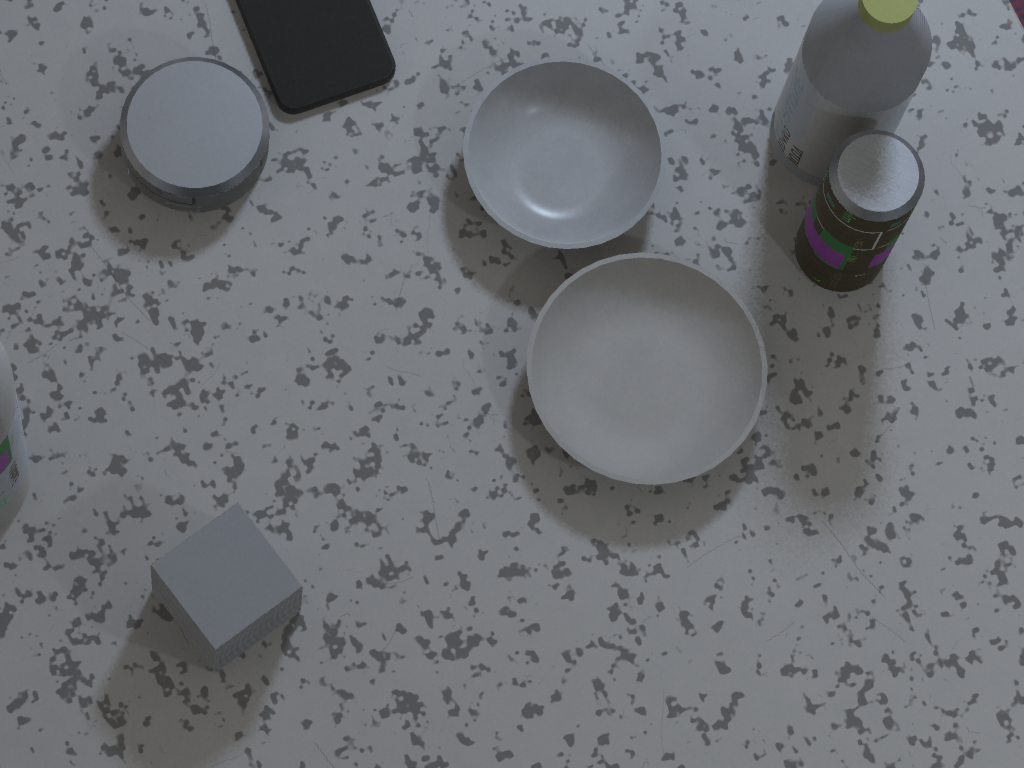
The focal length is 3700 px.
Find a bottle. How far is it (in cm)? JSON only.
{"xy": [848, 79], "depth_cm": 201.2}
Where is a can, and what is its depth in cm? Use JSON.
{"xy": [194, 134], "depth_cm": 209.9}
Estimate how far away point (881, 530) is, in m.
2.100
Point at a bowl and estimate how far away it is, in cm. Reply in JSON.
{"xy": [564, 152], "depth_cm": 214.6}
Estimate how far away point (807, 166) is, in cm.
213.4
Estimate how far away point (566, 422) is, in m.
2.090
